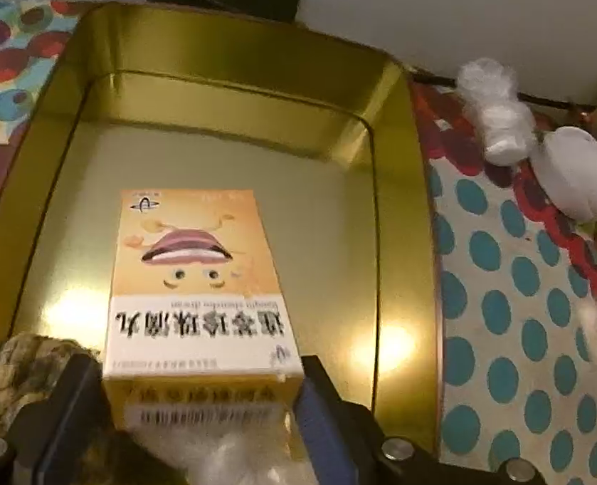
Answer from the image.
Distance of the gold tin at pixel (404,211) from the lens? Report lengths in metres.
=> It's roughly 0.181 metres from the lens.
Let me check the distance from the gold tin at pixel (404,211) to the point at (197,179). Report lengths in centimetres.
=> Just about 9.3 centimetres.
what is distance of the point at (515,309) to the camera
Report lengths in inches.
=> 8.8 inches, roughly.
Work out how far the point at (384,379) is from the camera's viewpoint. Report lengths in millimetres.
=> Around 172 millimetres.
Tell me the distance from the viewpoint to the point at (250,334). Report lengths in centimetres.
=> Estimated at 11.2 centimetres.
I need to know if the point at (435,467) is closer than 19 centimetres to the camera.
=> yes
